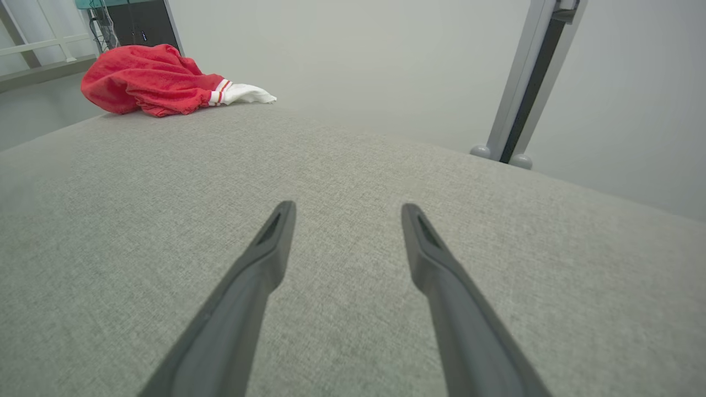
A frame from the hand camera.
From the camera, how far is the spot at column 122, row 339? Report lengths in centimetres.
12.8
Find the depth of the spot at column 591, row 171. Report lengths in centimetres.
46.7
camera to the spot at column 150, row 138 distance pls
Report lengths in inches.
12.2
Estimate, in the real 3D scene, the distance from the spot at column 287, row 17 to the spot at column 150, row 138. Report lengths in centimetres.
48.3
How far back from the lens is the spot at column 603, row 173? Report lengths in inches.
18.1
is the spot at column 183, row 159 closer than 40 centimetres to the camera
Yes.
